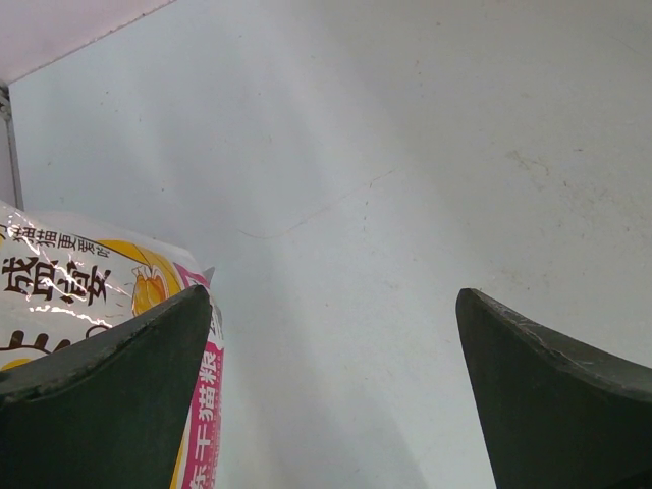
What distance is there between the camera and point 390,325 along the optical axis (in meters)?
0.375

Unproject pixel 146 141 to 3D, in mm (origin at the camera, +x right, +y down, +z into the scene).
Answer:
(-211, -121, 516)

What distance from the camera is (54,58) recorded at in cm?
62.6

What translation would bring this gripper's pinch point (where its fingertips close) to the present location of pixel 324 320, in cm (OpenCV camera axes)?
(-0.2, 4.9, 24.0)

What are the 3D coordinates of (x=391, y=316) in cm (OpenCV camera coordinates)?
(5.7, 6.2, 37.8)

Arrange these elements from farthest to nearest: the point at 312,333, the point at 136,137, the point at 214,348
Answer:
1. the point at 136,137
2. the point at 312,333
3. the point at 214,348

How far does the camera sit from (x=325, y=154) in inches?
17.93

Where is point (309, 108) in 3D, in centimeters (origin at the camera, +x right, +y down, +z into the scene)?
(-1.8, -14.9, 48.2)

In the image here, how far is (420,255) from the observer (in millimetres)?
393

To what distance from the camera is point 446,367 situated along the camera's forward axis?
0.353 metres

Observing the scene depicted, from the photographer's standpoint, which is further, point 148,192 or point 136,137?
point 136,137

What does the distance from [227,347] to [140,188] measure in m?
0.216

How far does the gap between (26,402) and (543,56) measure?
51.1cm

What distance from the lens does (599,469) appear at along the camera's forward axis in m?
0.069

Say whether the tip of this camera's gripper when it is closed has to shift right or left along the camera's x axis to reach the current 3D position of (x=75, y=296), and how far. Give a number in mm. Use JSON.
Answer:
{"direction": "left", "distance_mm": 145}

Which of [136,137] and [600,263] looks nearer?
[600,263]

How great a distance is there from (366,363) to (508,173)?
0.713ft

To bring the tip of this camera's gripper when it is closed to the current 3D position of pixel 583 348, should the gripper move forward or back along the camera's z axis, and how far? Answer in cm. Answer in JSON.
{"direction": "back", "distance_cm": 5.8}

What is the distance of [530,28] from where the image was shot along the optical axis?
0.459 metres

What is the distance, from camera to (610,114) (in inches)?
15.86

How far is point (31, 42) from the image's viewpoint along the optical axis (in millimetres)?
595

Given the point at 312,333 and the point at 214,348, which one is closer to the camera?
the point at 214,348

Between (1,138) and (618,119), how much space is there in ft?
2.474

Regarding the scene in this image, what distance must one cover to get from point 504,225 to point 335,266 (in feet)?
0.512

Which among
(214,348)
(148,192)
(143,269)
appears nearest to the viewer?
(143,269)

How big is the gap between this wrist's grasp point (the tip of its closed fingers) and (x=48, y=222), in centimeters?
19.0

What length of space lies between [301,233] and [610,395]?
36.9cm
